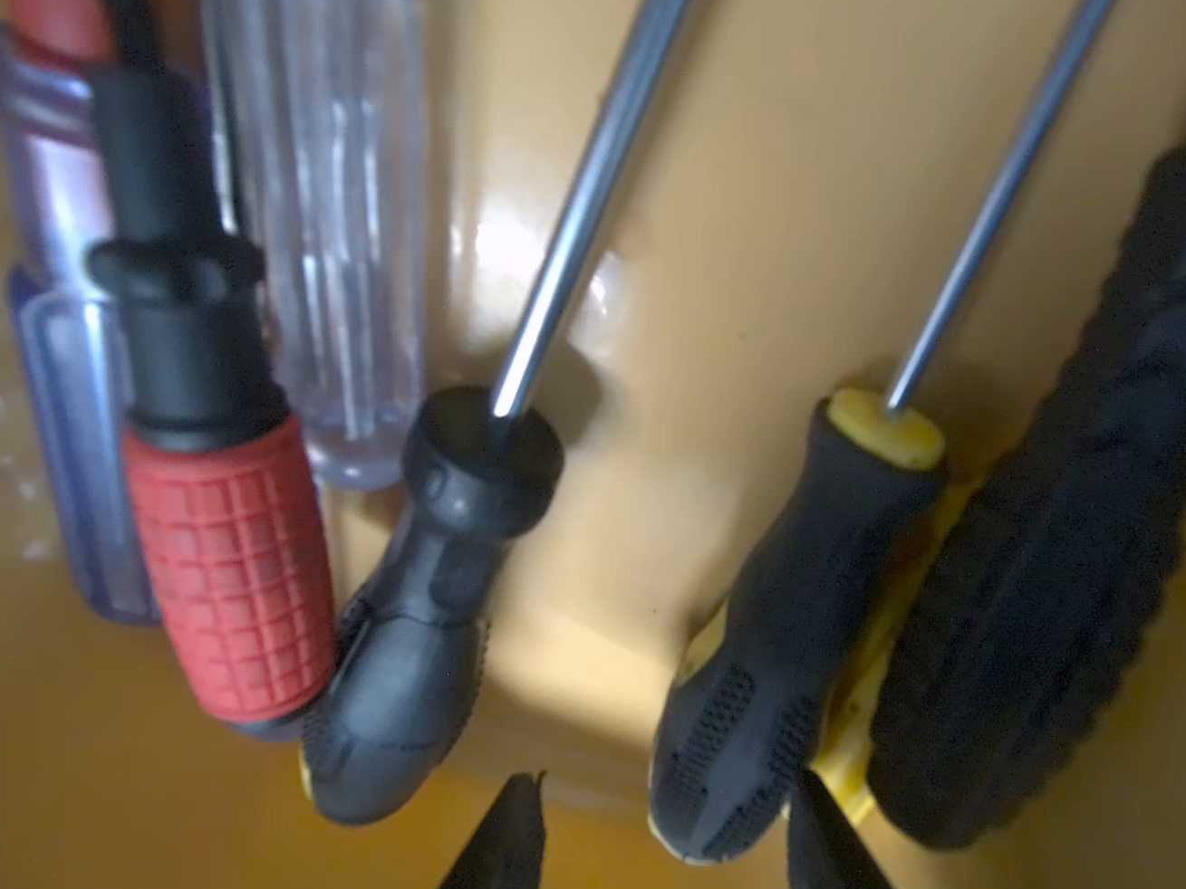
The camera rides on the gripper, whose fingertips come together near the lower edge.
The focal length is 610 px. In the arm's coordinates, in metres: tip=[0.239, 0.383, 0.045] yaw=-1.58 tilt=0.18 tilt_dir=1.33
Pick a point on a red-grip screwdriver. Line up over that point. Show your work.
Red-grip screwdriver: pixel (225, 501)
Going straight down, the gripper lands at: (657, 771)
Error right in the image ~ -0.052 m
Error up in the image ~ 0.052 m
Image right, in the arm's axes = (cos(yaw), sin(yaw)) = (cos(-1.58), sin(-1.58)) = (-0.009, -1.000)
Image up, in the arm's axes = (-sin(yaw), cos(yaw)) = (1.000, -0.009)
Move = error right * image right + error up * image up = -0.052 * (-0.009, -1.000) + 0.052 * (1.000, -0.009) = (0.052, 0.052) m
Goal = tip + move = (0.239, 0.383) + (0.052, 0.052) = (0.291, 0.435) m
Distance to move = sqrt(0.052**2 + 0.052**2) = 0.074 m
Already lined up (within 0.02 m)? 0.074 >= 0.02, so no
